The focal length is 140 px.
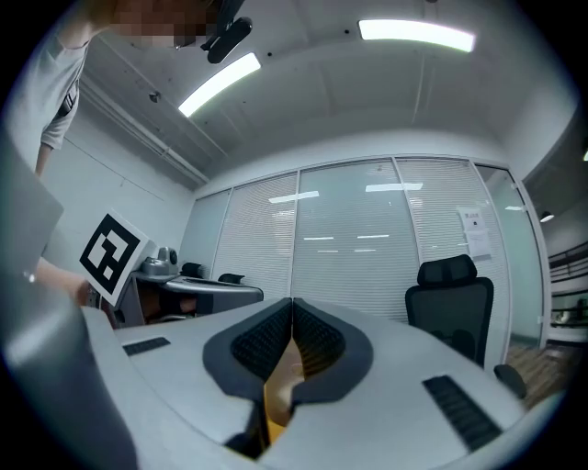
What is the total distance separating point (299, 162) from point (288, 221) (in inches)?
31.88

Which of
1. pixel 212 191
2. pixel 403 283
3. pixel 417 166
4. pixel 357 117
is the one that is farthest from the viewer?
pixel 212 191

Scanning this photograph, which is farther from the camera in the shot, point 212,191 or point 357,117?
point 212,191

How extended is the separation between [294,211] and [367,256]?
804 millimetres

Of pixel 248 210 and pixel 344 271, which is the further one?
pixel 248 210

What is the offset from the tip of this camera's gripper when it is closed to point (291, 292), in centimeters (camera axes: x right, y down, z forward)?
(-2.4, 45.8, 102.3)

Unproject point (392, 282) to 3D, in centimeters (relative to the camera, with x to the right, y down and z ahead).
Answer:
(73.3, 37.5, 88.7)

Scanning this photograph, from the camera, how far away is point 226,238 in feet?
5.312

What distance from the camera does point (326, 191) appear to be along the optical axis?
53.23 inches

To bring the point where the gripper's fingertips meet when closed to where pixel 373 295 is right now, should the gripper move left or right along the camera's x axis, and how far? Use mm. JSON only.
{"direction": "right", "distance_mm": 593}

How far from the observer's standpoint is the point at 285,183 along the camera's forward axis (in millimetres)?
1581

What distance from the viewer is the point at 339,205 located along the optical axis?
1.253 metres

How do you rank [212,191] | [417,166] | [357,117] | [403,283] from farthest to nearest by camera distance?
[212,191]
[357,117]
[417,166]
[403,283]

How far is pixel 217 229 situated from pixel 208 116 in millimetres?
2125

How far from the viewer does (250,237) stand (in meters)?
1.483

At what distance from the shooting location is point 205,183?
7.724ft

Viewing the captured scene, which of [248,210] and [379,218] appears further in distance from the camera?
[248,210]

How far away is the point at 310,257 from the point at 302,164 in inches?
43.52

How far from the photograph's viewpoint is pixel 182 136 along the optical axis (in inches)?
75.57

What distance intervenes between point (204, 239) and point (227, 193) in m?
0.763

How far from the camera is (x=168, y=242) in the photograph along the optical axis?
1864 mm

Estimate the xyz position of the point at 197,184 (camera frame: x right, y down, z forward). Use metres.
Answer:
(-2.047, -1.014, 2.453)

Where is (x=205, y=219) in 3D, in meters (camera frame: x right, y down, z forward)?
(-1.401, -0.199, 1.937)

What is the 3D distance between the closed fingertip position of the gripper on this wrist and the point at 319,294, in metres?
1.064

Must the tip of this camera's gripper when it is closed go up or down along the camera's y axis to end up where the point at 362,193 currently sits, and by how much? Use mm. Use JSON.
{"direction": "up", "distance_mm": 426}

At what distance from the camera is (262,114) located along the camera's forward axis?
75.09 inches

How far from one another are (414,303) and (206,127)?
372.3cm
